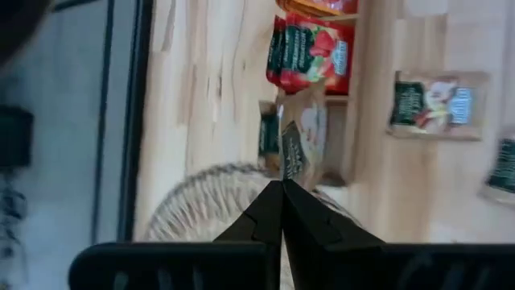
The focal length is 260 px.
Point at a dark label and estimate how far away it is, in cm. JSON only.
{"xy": [501, 180], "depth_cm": 22.3}
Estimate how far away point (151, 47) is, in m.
0.422
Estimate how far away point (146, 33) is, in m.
0.422
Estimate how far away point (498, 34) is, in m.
0.231
